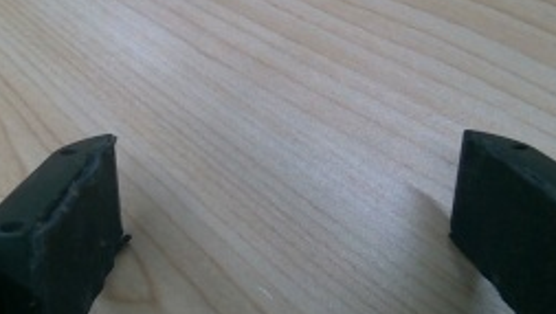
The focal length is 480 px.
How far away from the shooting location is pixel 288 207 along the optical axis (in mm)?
108

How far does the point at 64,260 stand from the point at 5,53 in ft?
0.272

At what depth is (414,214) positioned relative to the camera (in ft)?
0.359

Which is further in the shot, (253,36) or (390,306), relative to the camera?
(253,36)

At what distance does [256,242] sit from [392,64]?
0.197 ft

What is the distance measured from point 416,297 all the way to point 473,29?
0.077 meters

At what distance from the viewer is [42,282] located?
0.197 feet

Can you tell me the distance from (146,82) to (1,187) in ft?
0.139

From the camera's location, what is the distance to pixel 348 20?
0.133 meters

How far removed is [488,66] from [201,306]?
95 mm

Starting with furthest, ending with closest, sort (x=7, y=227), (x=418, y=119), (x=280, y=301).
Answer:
(x=418, y=119) > (x=280, y=301) > (x=7, y=227)

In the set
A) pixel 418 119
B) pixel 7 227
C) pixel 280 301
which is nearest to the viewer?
pixel 7 227

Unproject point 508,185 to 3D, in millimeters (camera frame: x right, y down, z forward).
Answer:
(36, 4, 78)

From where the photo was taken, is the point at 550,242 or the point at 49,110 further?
the point at 49,110

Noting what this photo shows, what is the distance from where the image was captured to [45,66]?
121 mm

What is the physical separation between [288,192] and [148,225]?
3.2 centimetres

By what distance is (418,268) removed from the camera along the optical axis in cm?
10.4

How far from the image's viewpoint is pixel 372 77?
0.125 metres

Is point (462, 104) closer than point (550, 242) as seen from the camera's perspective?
No

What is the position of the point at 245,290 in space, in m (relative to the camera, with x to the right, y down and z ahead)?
(-0.007, 0.027, 0.100)

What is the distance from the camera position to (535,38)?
0.134 m

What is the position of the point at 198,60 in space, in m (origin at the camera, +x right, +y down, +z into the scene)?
(-0.021, -0.026, 0.125)

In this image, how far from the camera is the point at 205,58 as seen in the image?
125 millimetres
